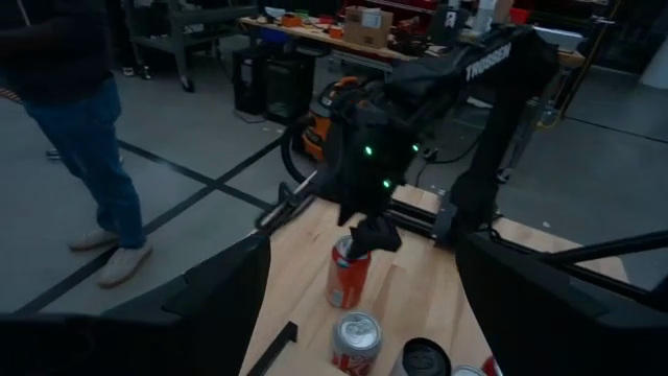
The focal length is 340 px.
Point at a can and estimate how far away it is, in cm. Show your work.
Location: (356, 332)
Edges: (332, 342), (381, 344)
Apparent span = √((381 - 332)² + (344 - 342)²) = 49 px
Physical span ≈ 6.0 cm
Depth = focal length × physical span / apparent span = 340 × 6.0 / 49 = 41.6 cm
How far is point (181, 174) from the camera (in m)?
2.227
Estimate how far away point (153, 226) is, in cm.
180.6
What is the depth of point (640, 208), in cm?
254.8
